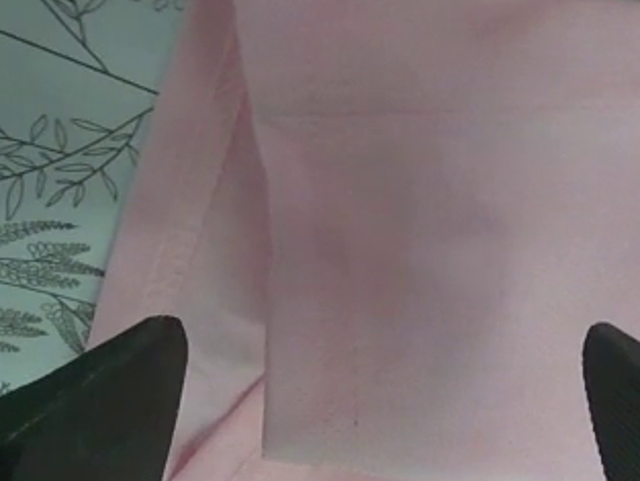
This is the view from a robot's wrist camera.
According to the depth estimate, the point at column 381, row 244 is 17.7 cm from the camera.
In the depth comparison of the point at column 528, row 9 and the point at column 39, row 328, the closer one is the point at column 528, row 9.
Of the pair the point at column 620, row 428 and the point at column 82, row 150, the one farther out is the point at column 82, row 150.
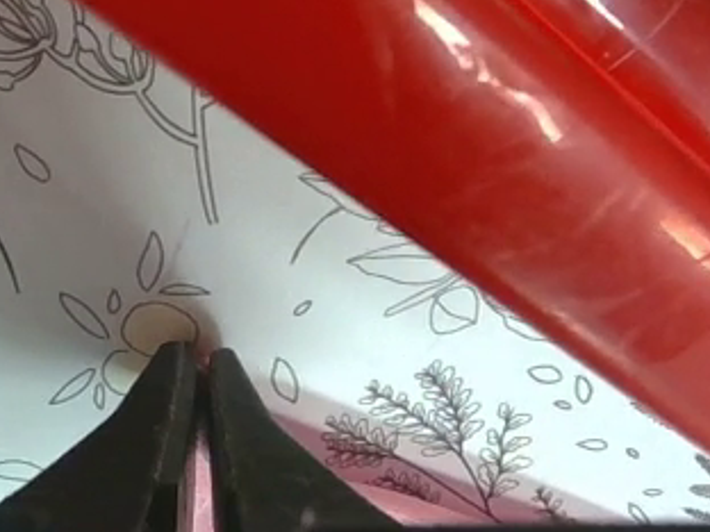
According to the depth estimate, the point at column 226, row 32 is 4.9 cm from the camera.
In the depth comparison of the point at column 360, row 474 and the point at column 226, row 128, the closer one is the point at column 226, row 128.
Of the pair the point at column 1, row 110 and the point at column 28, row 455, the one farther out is the point at column 28, row 455.
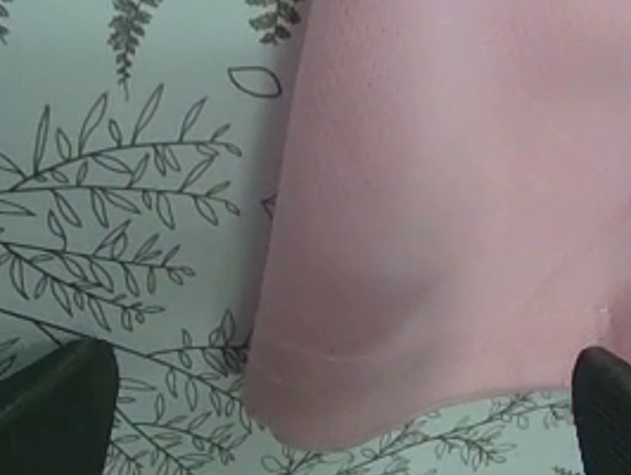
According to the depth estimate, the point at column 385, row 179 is 14.9 cm from the camera.
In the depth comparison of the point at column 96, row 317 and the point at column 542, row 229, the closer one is the point at column 96, row 317.
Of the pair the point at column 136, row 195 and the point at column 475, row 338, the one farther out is the point at column 475, row 338.
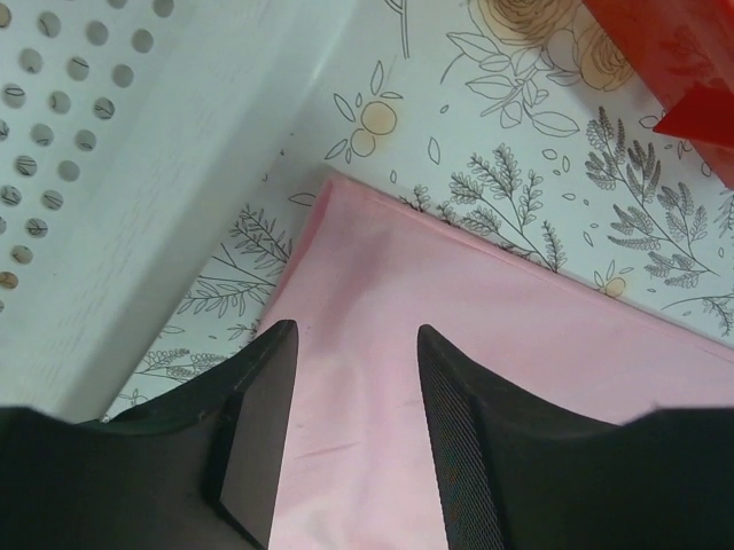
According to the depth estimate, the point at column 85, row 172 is 14.8 cm from the camera.
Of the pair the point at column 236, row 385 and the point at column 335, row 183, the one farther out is the point at column 335, row 183.
